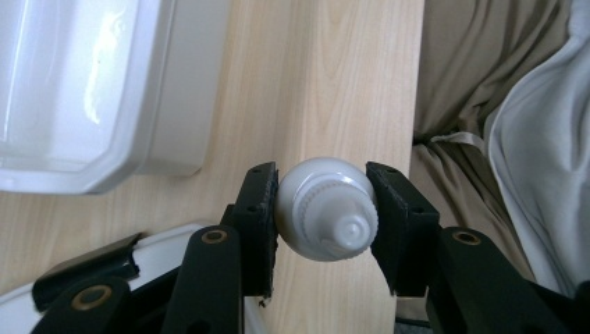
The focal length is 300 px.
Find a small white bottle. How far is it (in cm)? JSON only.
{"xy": [324, 210], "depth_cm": 8.0}
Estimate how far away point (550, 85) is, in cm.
27.9
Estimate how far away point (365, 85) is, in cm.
23.2
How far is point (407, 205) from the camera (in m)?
0.077
